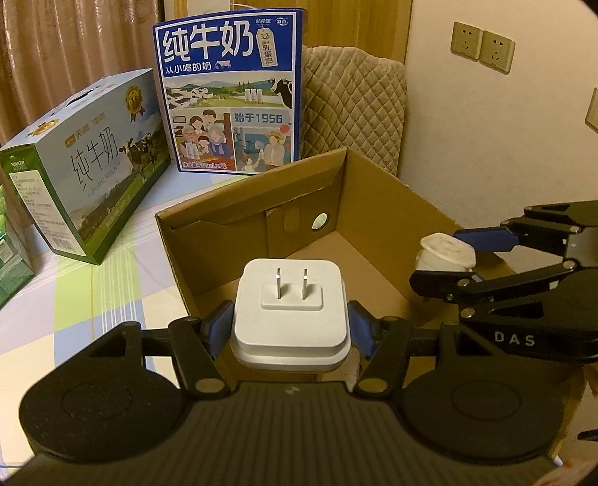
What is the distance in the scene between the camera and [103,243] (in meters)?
0.339

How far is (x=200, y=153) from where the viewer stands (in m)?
0.455

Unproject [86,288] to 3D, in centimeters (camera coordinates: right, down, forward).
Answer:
(-28.2, 6.9, 30.3)

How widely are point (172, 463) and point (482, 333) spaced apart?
4.92 inches

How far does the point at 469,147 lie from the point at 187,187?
67.7 centimetres

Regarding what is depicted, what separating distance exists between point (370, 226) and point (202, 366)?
0.278 meters

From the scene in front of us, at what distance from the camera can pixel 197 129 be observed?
1.377 ft

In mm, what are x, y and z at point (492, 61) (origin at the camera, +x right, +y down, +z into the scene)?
(466, -411, 424)

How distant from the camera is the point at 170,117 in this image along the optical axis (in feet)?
1.338

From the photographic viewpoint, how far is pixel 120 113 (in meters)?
0.327

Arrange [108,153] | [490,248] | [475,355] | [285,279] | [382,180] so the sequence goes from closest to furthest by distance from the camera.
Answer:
1. [475,355]
2. [285,279]
3. [490,248]
4. [382,180]
5. [108,153]

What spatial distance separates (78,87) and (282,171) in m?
1.186

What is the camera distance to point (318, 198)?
1.038 ft

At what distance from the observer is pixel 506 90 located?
431 millimetres

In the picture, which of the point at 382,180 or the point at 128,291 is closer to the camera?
the point at 382,180

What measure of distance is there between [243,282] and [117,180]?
0.335 m

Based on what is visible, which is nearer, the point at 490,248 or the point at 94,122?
the point at 490,248

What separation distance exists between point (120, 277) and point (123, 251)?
48mm

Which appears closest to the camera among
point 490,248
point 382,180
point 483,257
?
point 490,248

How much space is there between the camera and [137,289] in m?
0.311

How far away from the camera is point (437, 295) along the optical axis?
0.158m

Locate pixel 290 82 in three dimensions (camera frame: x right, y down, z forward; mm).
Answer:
(-2, -219, 350)
